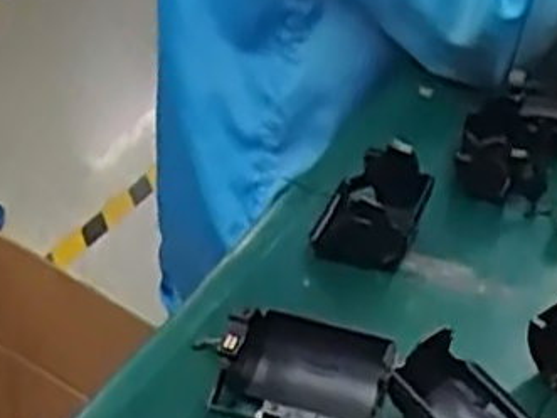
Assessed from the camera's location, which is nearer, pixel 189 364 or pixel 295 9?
pixel 189 364

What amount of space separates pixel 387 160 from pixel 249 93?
0.366 m

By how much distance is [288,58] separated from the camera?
35.62 inches

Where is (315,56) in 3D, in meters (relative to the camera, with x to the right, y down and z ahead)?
(0.031, -0.127, 0.882)

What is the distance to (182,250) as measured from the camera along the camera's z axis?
108.5cm

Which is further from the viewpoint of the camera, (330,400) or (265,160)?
(265,160)

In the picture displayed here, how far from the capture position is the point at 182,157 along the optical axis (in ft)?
3.347

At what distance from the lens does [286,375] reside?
0.461 meters

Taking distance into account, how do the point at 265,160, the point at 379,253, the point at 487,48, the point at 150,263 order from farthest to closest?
1. the point at 150,263
2. the point at 265,160
3. the point at 487,48
4. the point at 379,253

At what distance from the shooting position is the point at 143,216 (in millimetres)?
2114

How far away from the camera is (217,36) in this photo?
92.7cm

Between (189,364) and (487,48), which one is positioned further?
(487,48)

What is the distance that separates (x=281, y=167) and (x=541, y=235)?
1.136ft

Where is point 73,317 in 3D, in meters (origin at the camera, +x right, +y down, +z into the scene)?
(-0.237, 0.126, 1.251)

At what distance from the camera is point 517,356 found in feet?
1.641

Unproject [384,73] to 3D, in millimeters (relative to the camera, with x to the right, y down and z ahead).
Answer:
(83, -107, 827)

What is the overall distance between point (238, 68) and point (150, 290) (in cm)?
127.3

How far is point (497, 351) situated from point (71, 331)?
2.759 feet

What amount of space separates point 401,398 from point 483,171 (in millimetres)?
222

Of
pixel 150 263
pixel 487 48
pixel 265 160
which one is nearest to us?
pixel 487 48

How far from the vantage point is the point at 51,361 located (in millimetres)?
1313

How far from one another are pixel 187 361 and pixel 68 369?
84.8 cm

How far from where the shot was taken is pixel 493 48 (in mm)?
684
